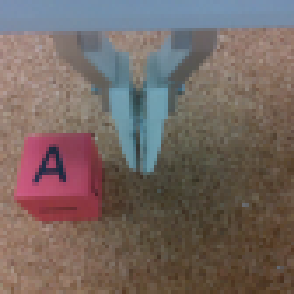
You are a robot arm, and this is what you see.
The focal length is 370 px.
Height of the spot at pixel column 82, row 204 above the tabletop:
2.1 cm
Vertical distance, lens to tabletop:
18.8 cm
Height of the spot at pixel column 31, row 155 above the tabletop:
3.5 cm
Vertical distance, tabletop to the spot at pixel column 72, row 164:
3.4 cm
